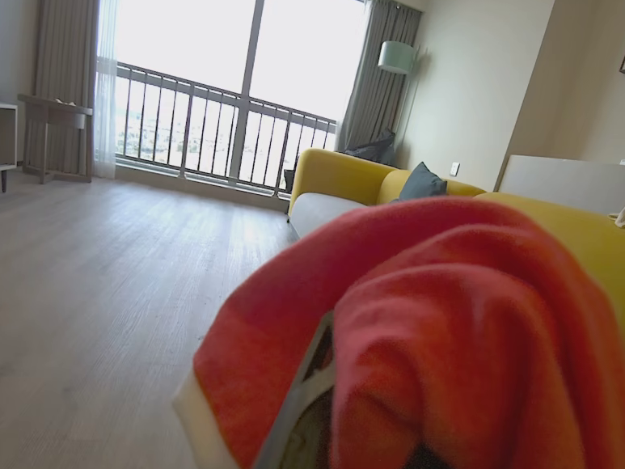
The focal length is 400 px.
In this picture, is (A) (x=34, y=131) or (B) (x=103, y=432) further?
(A) (x=34, y=131)

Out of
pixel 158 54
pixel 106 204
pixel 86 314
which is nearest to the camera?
pixel 86 314

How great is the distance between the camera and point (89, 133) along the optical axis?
298.1 cm

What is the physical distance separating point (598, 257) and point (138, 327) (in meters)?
1.340

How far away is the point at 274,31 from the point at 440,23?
1.327 m

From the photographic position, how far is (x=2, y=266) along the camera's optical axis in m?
1.468

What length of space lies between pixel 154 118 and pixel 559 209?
3.103 m

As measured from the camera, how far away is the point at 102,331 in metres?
1.189

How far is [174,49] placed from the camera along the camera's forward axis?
129.79 inches

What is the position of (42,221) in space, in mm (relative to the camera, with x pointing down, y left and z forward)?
(-56, 1270, 2018)

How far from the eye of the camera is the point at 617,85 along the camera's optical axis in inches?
65.40

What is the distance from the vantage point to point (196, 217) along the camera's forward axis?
2.726 metres

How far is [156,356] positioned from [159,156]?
8.843 feet

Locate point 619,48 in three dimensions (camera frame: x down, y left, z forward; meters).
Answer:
(-0.839, -1.377, 1.677)

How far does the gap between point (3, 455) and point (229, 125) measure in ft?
10.183

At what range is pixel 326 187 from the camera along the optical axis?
2852 mm

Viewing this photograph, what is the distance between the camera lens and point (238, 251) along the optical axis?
220.5 cm

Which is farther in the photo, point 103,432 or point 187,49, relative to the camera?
point 187,49

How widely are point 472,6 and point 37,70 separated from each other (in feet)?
9.776

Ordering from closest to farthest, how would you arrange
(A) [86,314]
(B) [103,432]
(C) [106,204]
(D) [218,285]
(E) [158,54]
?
(B) [103,432], (A) [86,314], (D) [218,285], (C) [106,204], (E) [158,54]

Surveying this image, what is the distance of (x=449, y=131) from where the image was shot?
2.599m

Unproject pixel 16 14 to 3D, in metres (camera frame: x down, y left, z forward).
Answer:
(-1.356, 1.815, 2.649)
